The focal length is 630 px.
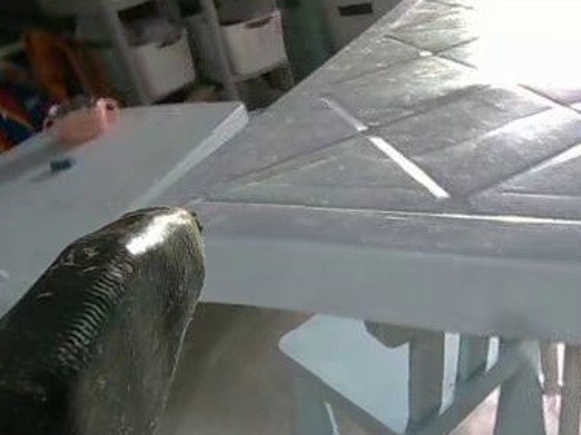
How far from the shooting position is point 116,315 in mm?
72

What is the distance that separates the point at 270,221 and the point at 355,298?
0.194 ft

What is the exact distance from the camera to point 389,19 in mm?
674

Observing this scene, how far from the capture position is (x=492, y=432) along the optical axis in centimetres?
101.5

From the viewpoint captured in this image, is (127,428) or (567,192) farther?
(567,192)

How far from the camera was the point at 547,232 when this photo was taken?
247 millimetres

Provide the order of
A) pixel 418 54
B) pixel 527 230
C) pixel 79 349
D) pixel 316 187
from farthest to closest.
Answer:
pixel 418 54 → pixel 316 187 → pixel 527 230 → pixel 79 349

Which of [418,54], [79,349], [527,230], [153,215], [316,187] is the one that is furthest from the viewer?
[418,54]

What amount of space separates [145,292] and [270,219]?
0.23 m

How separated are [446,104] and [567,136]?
0.322ft

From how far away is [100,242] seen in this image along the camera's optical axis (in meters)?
0.08

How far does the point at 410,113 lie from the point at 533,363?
61.2 centimetres

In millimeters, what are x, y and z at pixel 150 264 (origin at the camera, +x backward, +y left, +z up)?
(-84, 18, -6)

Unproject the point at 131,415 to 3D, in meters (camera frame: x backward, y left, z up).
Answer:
(-0.077, 0.018, -0.023)

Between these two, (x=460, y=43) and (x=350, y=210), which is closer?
(x=350, y=210)

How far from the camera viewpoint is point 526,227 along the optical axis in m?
0.25

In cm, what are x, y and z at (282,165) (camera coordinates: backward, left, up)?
(-36.4, 0.4, 3.0)

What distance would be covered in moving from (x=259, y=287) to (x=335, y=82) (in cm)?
24.2

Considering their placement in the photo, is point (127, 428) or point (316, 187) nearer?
point (127, 428)

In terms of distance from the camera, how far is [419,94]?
431mm

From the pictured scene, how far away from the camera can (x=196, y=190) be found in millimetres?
357

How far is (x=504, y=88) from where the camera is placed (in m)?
0.41

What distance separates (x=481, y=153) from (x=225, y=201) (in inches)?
5.42
